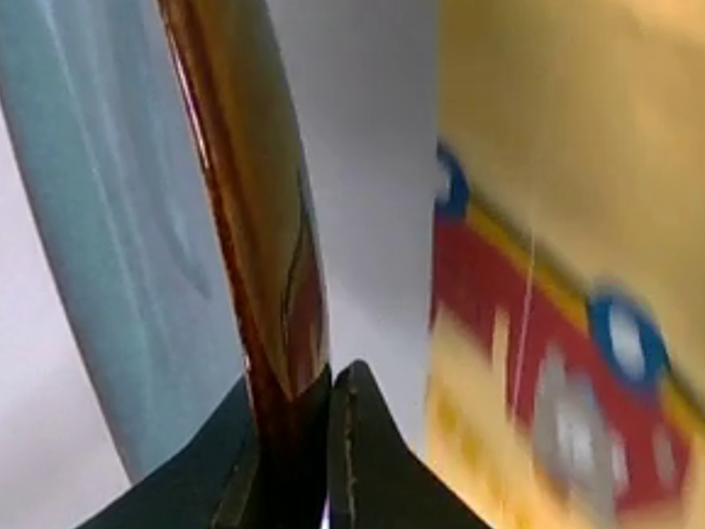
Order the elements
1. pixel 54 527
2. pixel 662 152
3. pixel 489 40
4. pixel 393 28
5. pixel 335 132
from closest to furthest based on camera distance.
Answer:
pixel 662 152, pixel 489 40, pixel 393 28, pixel 335 132, pixel 54 527

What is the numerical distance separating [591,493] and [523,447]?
0.072 feet

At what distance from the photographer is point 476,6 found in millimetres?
167

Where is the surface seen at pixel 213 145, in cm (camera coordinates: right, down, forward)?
(-1.5, -1.3, 10.2)

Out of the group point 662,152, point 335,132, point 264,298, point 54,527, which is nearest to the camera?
point 264,298

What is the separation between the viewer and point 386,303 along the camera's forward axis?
0.245 meters

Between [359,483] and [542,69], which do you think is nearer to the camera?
[359,483]

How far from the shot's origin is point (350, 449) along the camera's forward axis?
4.06 inches

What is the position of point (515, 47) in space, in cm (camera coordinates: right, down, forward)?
(2.7, -3.6, 16.0)

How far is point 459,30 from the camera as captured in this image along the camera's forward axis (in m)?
0.174

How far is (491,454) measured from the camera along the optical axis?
0.214 metres

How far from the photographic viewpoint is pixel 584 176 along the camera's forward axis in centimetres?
15.4

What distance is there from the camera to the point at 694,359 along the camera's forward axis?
14.3 centimetres

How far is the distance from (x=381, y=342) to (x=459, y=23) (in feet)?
0.342

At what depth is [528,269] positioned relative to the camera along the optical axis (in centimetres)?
17.8

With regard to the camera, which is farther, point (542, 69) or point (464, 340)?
point (464, 340)

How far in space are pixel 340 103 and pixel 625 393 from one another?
0.105 meters

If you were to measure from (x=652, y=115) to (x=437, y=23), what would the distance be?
0.186 ft

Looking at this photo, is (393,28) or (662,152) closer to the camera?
(662,152)

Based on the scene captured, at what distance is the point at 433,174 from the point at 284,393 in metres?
0.098

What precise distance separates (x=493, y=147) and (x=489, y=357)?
0.048 meters

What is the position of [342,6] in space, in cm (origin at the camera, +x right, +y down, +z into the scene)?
(-0.2, -5.8, 21.4)

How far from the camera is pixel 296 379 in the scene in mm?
115
